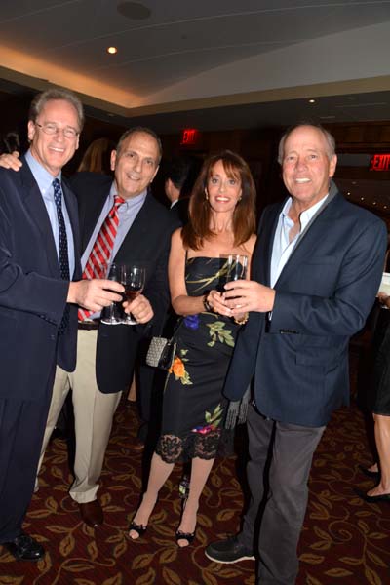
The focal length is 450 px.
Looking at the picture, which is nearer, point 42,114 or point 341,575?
point 42,114

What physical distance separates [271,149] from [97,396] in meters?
7.33

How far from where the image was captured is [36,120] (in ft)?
6.23

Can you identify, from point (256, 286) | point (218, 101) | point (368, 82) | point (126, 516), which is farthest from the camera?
point (218, 101)

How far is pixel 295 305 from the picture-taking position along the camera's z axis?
169 centimetres

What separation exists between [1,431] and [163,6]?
5289 mm

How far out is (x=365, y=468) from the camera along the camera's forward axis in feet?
11.6

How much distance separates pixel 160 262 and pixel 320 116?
6.00 metres

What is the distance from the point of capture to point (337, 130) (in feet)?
24.4

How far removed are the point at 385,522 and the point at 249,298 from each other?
2.13 meters

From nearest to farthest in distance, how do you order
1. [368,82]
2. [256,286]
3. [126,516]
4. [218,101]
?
[256,286] → [126,516] → [368,82] → [218,101]

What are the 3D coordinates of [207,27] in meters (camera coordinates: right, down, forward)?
(0.16, -3.48, 5.85)

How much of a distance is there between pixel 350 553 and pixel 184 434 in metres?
1.24

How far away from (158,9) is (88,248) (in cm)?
449

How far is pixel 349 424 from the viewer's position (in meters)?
4.42

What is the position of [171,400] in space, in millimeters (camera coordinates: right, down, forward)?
(-119, 535, 2213)

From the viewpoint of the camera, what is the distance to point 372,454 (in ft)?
12.5

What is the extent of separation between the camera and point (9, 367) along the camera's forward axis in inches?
71.1

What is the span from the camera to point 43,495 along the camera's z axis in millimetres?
2643

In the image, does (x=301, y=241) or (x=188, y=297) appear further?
(x=188, y=297)

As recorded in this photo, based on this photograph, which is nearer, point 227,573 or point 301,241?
point 301,241

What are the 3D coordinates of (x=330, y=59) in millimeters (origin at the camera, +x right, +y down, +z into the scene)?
(1844, -3175, 6086)

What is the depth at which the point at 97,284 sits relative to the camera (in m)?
1.68
